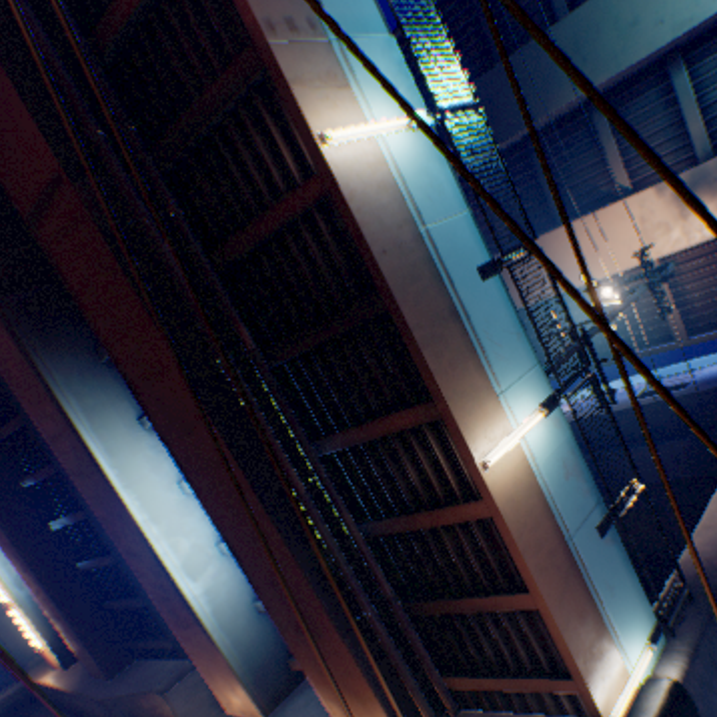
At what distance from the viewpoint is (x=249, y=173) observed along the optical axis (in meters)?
10.7

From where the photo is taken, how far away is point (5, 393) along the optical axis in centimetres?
2276

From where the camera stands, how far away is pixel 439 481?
412 inches

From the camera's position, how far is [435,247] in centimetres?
999

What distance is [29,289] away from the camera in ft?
50.0

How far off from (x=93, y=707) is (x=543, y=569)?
21024mm

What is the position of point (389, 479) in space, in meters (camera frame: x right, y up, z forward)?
(0.59, -2.17, 11.23)

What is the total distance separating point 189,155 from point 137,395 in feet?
14.0

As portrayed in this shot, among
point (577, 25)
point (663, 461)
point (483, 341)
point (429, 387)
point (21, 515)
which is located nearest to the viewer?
point (429, 387)

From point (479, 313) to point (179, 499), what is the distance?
362 inches

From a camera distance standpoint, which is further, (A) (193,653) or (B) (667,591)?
(A) (193,653)

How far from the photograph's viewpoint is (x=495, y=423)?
32.2 ft

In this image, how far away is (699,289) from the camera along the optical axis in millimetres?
20807

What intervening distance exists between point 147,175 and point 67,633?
67.0ft

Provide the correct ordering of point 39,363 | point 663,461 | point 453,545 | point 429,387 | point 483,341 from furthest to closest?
1. point 663,461
2. point 39,363
3. point 453,545
4. point 483,341
5. point 429,387

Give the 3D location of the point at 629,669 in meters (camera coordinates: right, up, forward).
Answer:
(4.83, -5.55, 10.29)

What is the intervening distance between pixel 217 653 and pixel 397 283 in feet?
36.2

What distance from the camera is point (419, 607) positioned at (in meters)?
11.4

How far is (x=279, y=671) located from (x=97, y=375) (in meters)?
8.36

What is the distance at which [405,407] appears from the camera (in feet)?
34.0

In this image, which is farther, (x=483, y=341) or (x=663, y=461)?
(x=663, y=461)

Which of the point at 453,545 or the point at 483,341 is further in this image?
the point at 453,545

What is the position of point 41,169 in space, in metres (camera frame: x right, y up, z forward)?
(-4.74, 2.80, 11.15)
